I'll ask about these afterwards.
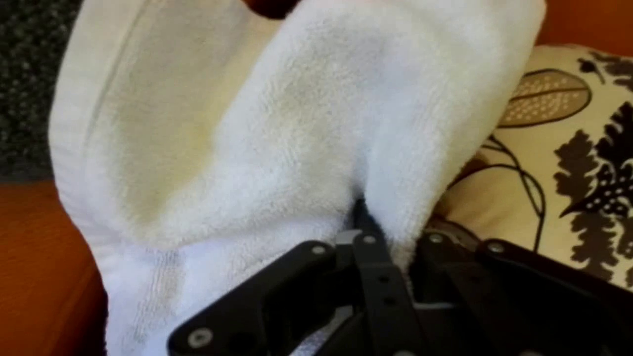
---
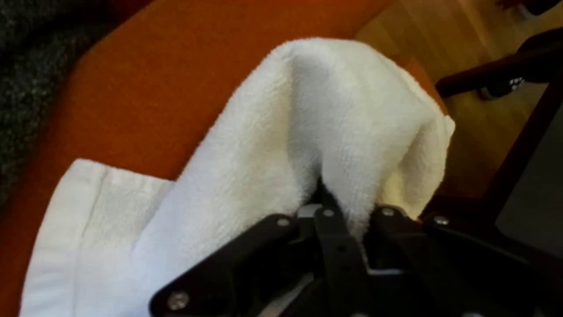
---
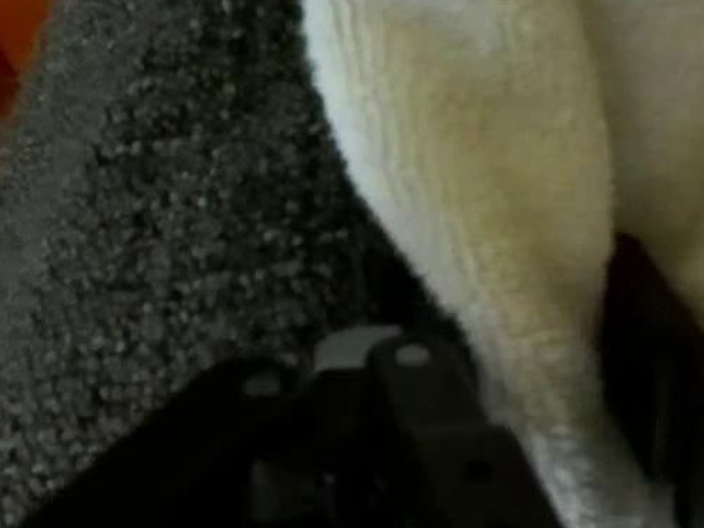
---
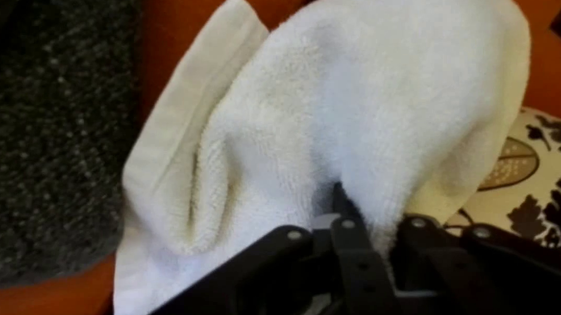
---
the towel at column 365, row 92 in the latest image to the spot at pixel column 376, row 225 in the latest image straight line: 4.8 centimetres
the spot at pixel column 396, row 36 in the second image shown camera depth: 112.4 centimetres
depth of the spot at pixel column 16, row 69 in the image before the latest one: 62.5 centimetres
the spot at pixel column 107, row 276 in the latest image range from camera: 20.1 centimetres
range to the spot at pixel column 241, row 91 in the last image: 14.7 centimetres
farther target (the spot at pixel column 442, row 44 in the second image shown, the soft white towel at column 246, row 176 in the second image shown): the spot at pixel column 442, row 44 in the second image shown
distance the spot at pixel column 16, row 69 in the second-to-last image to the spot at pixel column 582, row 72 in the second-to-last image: 54.5 centimetres
